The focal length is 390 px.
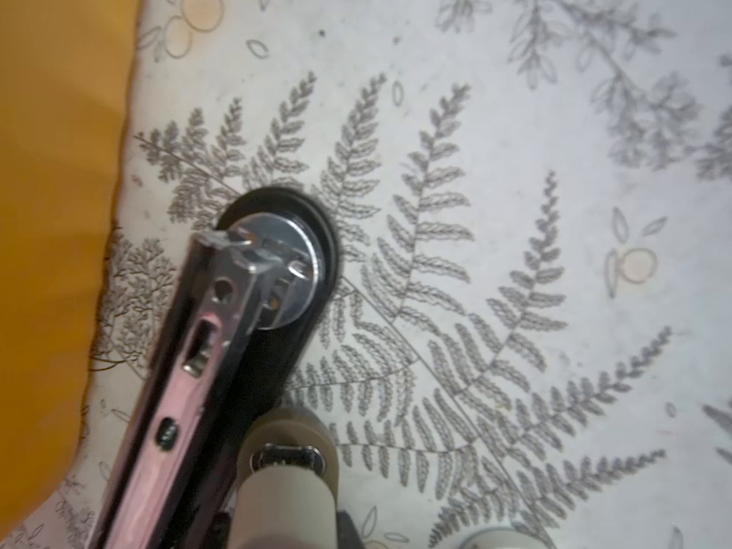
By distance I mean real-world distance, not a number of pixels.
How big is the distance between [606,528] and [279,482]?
0.09 m

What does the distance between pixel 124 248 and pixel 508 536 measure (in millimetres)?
136

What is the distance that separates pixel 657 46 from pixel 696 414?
0.258 ft

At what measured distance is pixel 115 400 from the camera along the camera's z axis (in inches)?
4.59

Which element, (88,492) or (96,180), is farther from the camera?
(88,492)

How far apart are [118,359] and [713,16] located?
0.17 meters

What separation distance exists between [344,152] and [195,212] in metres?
0.05

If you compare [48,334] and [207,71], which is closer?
[48,334]

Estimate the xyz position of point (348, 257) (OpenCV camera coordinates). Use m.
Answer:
(-0.006, -0.004, 0.110)

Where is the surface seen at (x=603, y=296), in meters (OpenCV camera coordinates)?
(0.055, 0.006, 0.108)

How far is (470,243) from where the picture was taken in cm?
10.9

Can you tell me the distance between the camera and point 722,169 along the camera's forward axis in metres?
0.11

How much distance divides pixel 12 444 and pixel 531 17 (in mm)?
155

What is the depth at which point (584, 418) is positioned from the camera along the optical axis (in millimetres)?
111

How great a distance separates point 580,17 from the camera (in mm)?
104

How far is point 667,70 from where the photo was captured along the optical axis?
0.10 meters

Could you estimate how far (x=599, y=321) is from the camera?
0.357 ft

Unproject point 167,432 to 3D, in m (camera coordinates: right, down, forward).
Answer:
(-0.049, 0.036, 0.087)

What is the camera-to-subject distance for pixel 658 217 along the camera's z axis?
0.11 metres

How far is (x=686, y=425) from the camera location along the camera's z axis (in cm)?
11.0

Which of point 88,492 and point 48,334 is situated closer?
point 48,334
